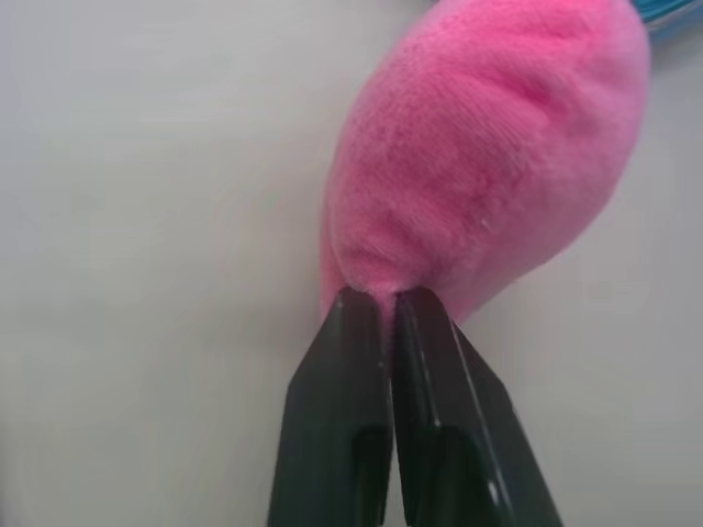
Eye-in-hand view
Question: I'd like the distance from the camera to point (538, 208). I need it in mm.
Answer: 78 mm

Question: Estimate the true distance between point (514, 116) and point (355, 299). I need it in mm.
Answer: 40 mm

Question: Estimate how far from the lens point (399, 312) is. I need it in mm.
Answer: 77 mm

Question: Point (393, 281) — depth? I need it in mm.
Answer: 82 mm

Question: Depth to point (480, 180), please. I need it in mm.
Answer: 75 mm

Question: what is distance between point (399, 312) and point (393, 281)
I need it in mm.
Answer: 7 mm

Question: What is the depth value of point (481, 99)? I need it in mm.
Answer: 71 mm

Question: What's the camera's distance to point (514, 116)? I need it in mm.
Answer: 71 mm

